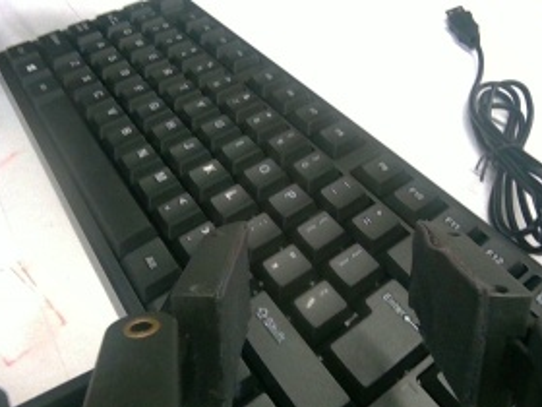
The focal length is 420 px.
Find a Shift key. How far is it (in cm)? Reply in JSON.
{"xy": [312, 402], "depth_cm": 12.2}
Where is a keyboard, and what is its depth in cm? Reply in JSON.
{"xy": [190, 140], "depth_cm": 19.1}
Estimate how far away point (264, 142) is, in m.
0.19
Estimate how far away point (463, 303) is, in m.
0.08
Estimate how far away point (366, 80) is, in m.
0.26
